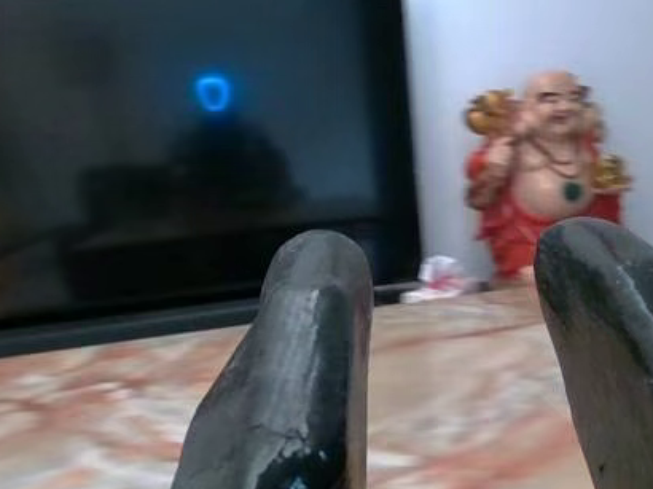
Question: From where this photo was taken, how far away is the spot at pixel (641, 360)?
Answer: 6.2 cm

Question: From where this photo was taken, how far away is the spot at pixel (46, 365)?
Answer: 76.9 cm

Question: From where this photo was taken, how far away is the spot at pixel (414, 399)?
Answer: 53.7 cm

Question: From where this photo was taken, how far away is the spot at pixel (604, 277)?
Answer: 7.5 cm

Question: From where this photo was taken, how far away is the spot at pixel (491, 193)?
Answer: 116.8 cm

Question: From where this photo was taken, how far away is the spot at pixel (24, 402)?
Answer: 64.5 cm

